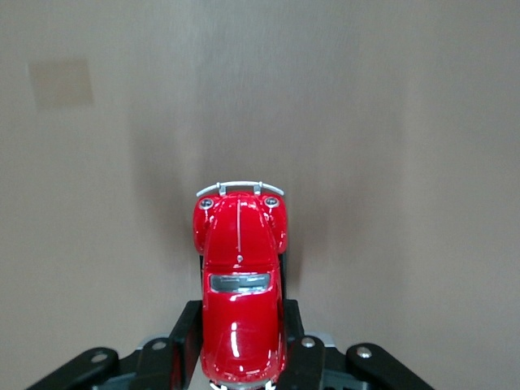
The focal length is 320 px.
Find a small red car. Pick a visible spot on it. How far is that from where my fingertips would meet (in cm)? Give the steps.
Where the fingertips would meet: pixel (242, 317), depth ≈ 16.4 cm
Small red car: pixel (239, 215), depth ≈ 12.9 cm
Ahead = object depth - fingertip depth = 12.9 - 16.4 = -3.5 cm
Right of the fingertips ≈ 0.1 cm
Down from the fingertips ≈ -5.5 cm
Straight-line distance = sqrt(ahead^2 + right^2 + down^2) = sqrt((-3.5)^2 + 0.1^2 + (-5.5)^2) = 6.5 cm
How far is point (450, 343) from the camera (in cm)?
17.4
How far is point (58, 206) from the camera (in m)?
0.162
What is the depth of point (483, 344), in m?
0.174
